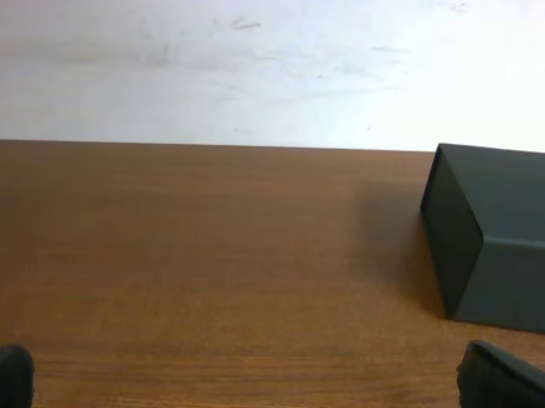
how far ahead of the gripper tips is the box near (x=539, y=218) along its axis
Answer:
7.8 inches
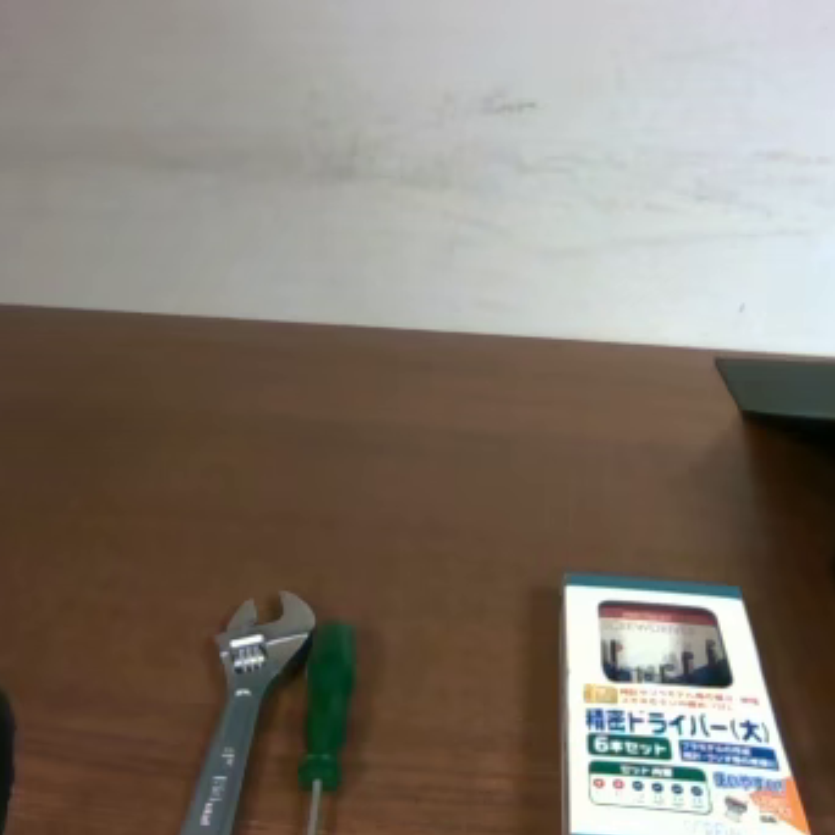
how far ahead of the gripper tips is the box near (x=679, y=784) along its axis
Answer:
4.4 inches
